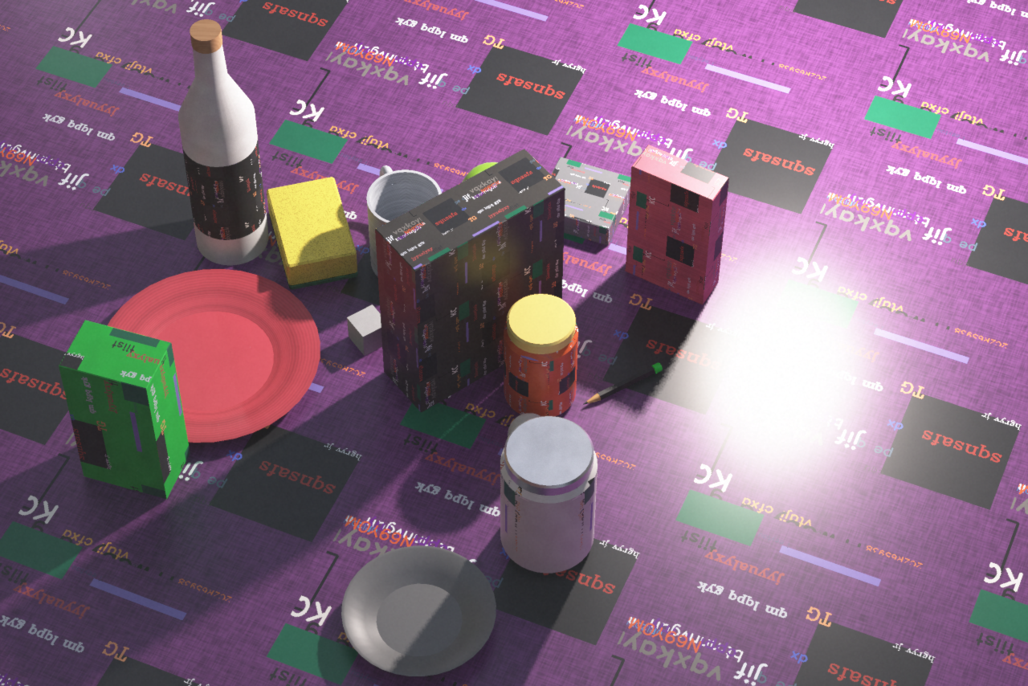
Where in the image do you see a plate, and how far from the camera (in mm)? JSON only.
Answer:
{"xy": [418, 610], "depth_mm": 2282}

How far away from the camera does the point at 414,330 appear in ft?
7.68

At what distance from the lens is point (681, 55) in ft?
9.03

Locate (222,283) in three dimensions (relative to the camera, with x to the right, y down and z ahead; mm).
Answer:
(-301, -61, 2522)

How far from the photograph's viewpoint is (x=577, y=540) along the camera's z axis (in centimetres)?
228.1

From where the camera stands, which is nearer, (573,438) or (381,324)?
(573,438)

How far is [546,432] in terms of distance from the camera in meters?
2.24

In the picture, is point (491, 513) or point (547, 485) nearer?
point (547, 485)

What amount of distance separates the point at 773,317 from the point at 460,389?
335mm

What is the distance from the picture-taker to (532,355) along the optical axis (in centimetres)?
235.0

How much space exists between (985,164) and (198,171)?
852 millimetres

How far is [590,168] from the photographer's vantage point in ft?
8.55

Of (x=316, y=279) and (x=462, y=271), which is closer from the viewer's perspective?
(x=462, y=271)

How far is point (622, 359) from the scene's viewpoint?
2.48 metres

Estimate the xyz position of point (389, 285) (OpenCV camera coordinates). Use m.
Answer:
(-0.120, -0.055, 2.338)

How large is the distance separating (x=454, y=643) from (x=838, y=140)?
76.7cm

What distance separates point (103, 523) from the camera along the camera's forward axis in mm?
2348

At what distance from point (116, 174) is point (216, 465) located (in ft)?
1.35
